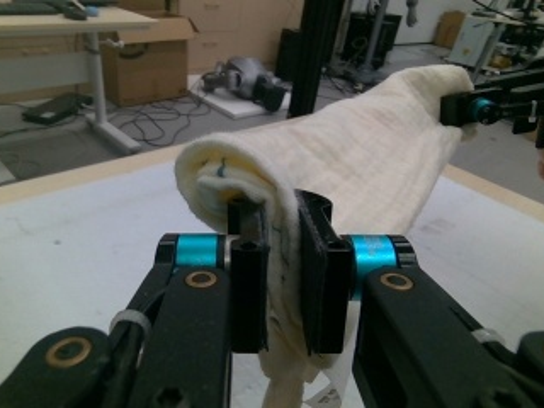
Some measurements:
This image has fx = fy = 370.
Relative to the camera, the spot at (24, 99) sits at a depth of 2.081 metres.
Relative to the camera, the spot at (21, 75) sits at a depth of 1.541 metres.
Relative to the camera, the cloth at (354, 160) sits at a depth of 0.187 metres.
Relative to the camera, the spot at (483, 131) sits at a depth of 2.849 metres.
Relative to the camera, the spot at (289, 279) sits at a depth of 0.097 metres.
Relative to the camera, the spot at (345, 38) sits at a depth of 3.528 metres.
